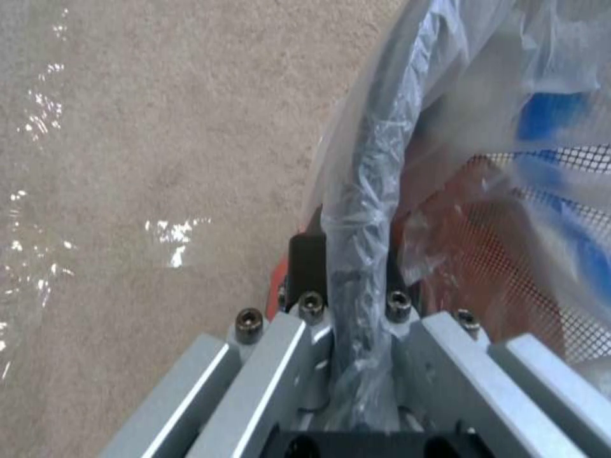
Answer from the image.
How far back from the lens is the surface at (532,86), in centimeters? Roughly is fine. Close to 15 cm.
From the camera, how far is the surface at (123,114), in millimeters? Depth: 382 mm.
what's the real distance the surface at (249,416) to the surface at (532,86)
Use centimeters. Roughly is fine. Straight line: 16 cm.
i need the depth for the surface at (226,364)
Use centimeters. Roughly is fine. Maybe 8 cm.
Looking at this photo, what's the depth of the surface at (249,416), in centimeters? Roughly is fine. 6 cm or so.
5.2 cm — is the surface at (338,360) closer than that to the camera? no
